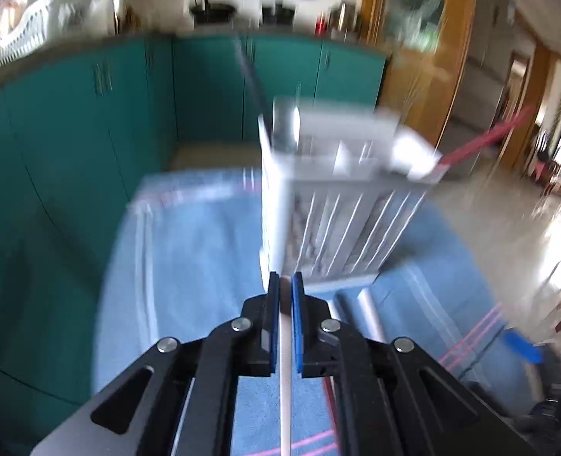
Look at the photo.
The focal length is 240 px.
Q: Straight-line distance, the surface at 291,26 to the surface at 317,243?
A: 1582 mm.
Q: Measured from the camera, is the surface at 377,110 farther than the surface at 109,186? Reply YES or NO.
A: YES.
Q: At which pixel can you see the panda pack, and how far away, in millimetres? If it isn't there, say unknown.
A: unknown
Q: Is there a blurred white slotted utensil holder in view? Reply YES or NO.
A: YES.
